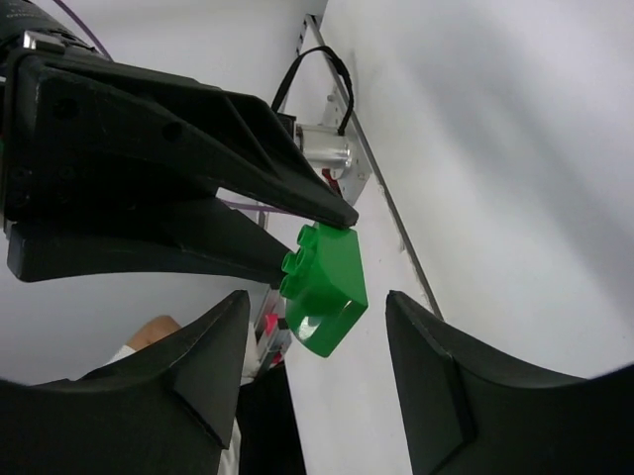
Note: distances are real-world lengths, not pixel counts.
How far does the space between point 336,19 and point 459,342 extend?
0.690 m

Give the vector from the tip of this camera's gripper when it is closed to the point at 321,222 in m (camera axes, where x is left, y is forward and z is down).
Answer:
(-0.002, 0.016, -0.030)

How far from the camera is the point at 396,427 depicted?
0.501m

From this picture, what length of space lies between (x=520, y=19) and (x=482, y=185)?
0.458 ft

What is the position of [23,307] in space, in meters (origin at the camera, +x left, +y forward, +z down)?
(0.882, 1.129, 0.190)

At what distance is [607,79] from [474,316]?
0.729ft

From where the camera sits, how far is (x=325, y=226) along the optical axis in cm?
16.6

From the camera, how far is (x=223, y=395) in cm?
10.7

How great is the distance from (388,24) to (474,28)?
170mm

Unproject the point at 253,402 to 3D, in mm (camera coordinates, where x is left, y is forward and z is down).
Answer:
(211, 1154, 475)

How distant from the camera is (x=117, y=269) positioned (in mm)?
160

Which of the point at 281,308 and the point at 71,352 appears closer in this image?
the point at 281,308

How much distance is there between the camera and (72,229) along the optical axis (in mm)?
145

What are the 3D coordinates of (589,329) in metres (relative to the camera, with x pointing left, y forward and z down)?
(-0.189, 0.274, 0.061)

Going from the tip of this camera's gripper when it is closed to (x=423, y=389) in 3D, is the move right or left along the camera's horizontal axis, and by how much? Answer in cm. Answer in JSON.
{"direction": "right", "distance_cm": 2.7}

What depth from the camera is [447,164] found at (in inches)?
16.08

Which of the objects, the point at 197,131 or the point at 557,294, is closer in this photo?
the point at 197,131

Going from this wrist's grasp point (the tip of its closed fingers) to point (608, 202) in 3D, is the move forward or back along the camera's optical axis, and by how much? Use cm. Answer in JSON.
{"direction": "forward", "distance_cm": 11.0}

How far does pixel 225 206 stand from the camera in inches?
8.22

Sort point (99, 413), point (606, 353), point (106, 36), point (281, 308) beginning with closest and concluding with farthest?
1. point (99, 413)
2. point (606, 353)
3. point (106, 36)
4. point (281, 308)

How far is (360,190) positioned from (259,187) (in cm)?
43.3

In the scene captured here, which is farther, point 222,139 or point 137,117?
point 222,139

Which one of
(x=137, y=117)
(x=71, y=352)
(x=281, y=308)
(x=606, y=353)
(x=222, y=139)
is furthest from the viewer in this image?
(x=71, y=352)

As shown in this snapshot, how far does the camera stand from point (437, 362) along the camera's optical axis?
0.275 feet

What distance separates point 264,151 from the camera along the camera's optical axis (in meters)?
0.166

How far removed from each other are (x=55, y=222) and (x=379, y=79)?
0.475 metres

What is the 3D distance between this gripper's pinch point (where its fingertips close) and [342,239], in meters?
0.028
